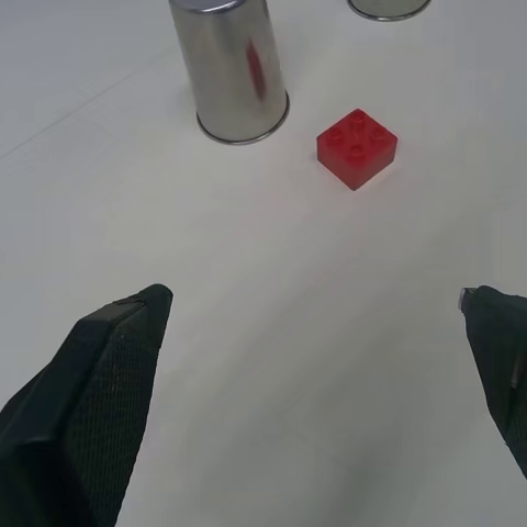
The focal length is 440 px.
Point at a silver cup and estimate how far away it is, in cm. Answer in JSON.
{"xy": [226, 35], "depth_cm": 22.0}
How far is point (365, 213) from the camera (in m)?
0.240
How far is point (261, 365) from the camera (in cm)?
20.5
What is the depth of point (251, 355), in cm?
20.9
